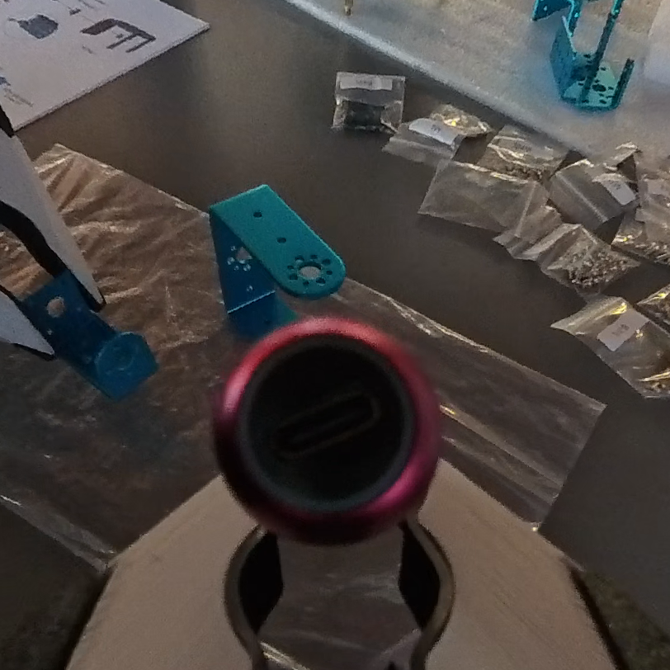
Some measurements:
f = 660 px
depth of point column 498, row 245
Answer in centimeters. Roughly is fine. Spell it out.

Thirty-five centimetres

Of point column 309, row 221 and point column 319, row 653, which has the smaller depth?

Point column 319, row 653

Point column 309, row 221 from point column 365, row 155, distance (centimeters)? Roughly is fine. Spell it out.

Six centimetres

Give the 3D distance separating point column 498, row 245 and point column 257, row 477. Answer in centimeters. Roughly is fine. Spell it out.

Thirty centimetres

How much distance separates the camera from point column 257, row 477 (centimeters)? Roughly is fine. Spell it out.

Seven centimetres

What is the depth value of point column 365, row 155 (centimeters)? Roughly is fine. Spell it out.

Forty centimetres

